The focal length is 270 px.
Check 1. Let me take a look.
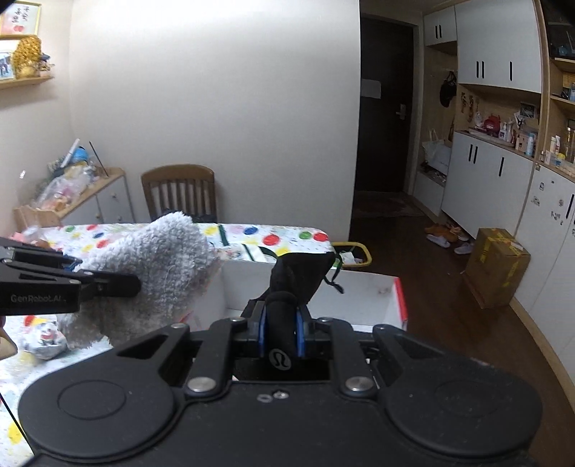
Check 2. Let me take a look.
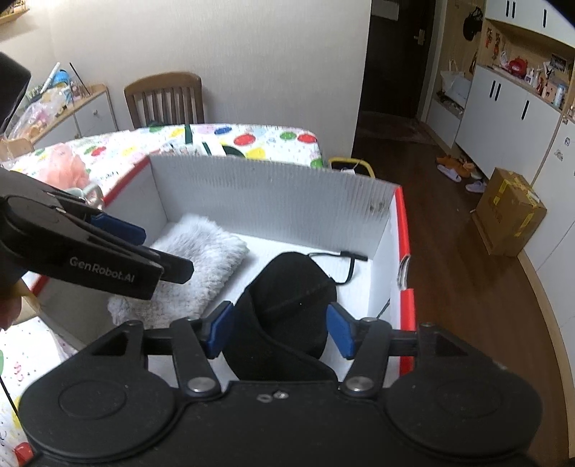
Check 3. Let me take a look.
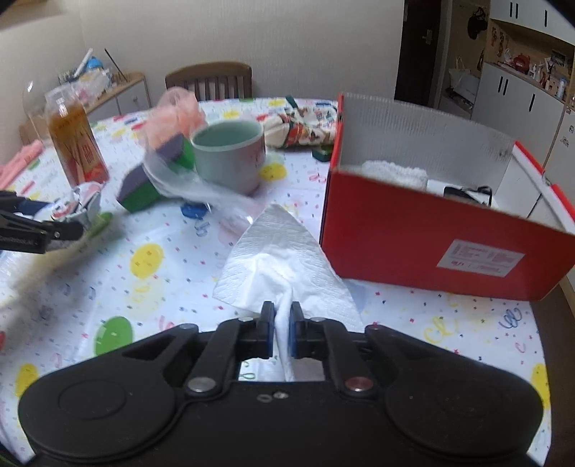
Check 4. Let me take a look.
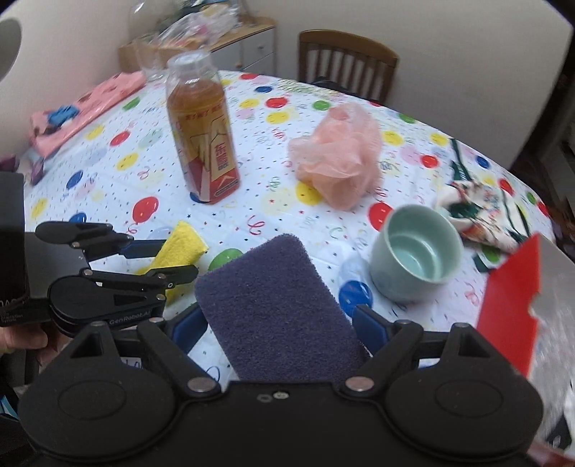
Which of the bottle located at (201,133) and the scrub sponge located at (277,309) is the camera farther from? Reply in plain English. the bottle
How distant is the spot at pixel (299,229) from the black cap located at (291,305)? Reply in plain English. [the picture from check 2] ~0.09 m
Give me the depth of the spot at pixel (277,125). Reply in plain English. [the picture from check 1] 1.18 m, roughly.
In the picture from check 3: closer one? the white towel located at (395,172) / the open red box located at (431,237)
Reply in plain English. The open red box is closer.
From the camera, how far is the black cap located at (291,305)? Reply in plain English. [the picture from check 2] Maybe 0.24 m.
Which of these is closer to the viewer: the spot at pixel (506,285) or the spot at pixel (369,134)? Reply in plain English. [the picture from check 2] The spot at pixel (506,285) is closer to the camera.
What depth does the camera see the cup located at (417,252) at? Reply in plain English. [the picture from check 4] Close to 0.26 m.
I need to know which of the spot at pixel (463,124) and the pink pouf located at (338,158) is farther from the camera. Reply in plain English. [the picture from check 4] The spot at pixel (463,124) is more distant.
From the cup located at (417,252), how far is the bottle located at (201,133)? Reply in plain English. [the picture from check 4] ~0.26 m
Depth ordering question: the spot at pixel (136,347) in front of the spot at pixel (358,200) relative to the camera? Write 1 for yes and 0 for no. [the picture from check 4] 1
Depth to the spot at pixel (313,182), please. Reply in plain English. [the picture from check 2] The spot at pixel (313,182) sits about 0.24 m away.
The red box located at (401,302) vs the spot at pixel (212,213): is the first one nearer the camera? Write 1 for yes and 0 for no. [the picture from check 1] 1
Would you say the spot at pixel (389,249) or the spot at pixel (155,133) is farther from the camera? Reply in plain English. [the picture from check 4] The spot at pixel (155,133) is farther.
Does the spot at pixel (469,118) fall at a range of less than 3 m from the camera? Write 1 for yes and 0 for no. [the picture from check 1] 1
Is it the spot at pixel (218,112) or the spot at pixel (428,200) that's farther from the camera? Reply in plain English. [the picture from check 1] My answer is the spot at pixel (428,200).
